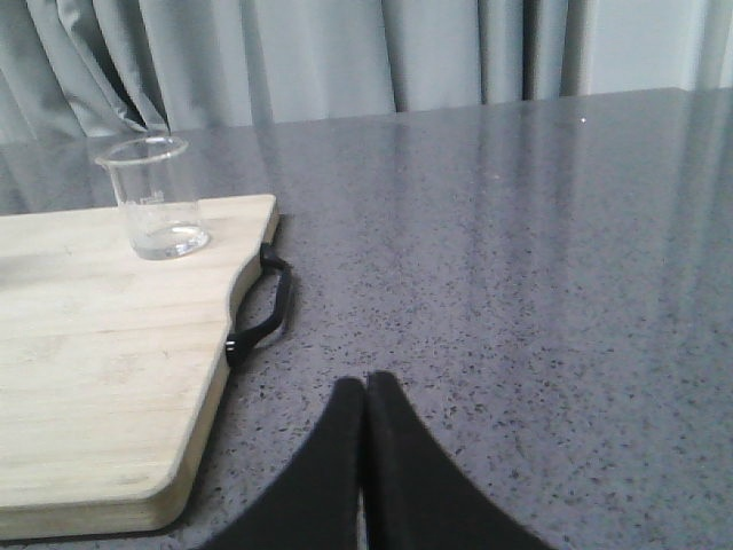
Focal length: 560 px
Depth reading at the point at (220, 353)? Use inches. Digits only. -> 9.4
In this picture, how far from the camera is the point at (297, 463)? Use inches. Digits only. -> 3.2
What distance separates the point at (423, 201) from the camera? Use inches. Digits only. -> 17.0
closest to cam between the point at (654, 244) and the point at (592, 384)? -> point at (592, 384)
